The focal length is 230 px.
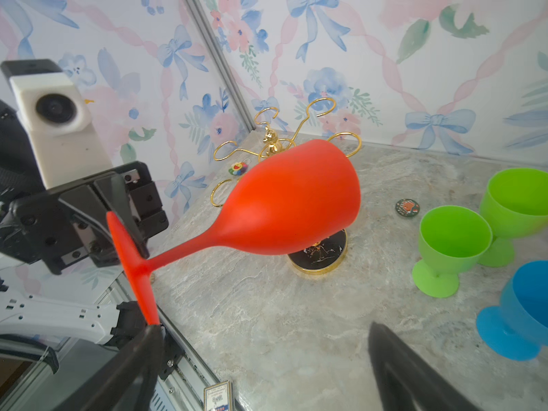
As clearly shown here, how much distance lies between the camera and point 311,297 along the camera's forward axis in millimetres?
521

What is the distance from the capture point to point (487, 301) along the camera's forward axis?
1.374ft

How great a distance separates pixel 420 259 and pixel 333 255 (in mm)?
174

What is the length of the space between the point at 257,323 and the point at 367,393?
0.242m

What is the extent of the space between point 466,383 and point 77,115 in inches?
23.05

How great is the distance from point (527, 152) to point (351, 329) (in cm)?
53.5

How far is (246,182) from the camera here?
166mm

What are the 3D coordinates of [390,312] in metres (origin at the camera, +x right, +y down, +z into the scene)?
(0.226, 0.195, 0.456)

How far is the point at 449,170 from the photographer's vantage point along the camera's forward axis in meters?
0.584

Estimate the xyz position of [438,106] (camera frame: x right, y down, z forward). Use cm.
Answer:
(39.3, -22.2, 56.6)

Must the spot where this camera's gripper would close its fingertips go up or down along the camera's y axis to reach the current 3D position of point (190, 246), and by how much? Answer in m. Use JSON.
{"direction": "up", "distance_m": 0.025}

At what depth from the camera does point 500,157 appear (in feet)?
1.859

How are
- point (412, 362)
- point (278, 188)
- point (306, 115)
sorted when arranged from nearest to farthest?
point (412, 362) < point (278, 188) < point (306, 115)

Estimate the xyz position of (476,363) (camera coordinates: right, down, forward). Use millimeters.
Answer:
(323, 236, 379)

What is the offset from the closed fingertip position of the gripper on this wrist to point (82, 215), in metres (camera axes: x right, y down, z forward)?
(-0.133, -0.044, 0.065)

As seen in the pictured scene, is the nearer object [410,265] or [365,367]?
[365,367]

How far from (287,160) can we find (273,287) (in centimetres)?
45.1

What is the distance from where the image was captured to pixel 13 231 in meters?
0.238

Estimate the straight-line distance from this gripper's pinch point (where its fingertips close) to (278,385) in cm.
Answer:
44.9

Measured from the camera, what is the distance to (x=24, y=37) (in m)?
0.468

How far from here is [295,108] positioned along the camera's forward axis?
32.54 inches

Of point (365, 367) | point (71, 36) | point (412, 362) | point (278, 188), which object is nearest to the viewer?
point (412, 362)

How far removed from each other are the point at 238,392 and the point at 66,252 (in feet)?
1.428

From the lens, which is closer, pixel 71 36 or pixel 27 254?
pixel 27 254

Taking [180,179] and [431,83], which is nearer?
[431,83]

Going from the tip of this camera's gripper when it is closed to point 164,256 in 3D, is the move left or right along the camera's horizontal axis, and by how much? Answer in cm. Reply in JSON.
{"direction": "left", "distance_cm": 6.4}
